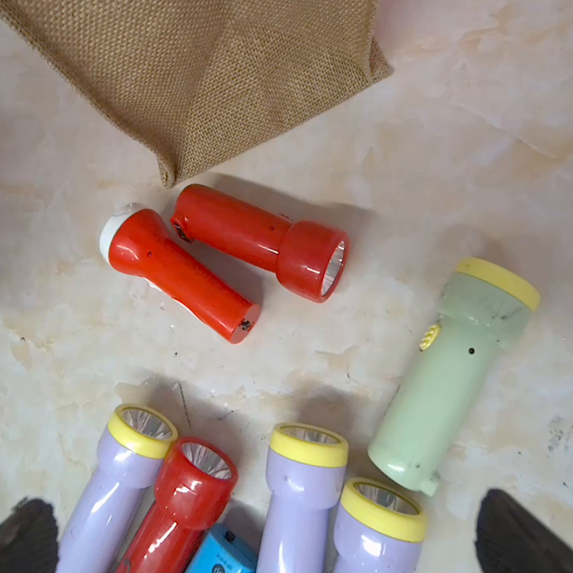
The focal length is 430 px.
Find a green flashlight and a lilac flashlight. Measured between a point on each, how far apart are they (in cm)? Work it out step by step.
Green flashlight: pixel (485, 304), depth: about 23.1 cm
Lilac flashlight: pixel (305, 468), depth: about 23.7 cm
Difference in the image plane: about 12.8 cm
Depth difference = 23.7 - 23.1 = 0.6 cm
Distance = sqrt(difference in the image plane^2 + depth difference^2) = sqrt(12.8^2 + 0.6^2) = 12.8 cm
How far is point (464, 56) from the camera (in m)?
0.305
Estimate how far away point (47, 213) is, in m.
0.376
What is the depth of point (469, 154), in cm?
29.1
